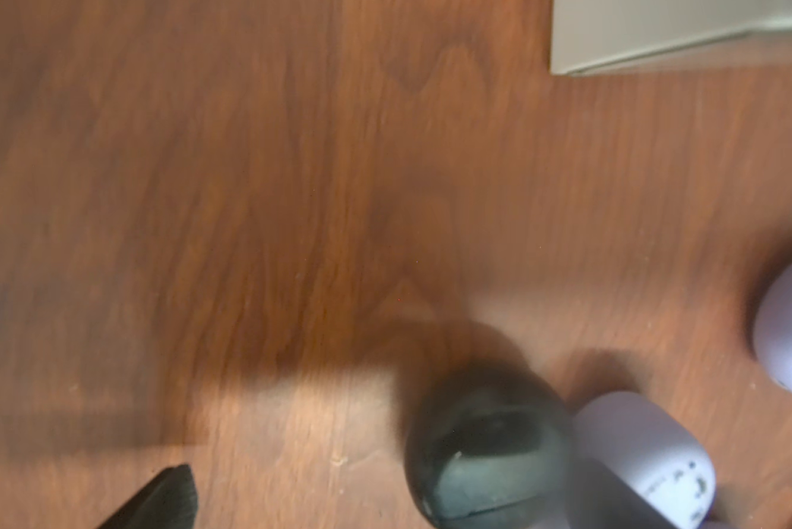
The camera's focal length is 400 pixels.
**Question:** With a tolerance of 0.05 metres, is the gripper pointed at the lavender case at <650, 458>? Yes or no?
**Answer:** No

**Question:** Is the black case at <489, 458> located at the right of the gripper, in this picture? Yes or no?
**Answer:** Yes

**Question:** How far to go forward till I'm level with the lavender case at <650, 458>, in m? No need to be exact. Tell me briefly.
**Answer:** 0.01 metres more.

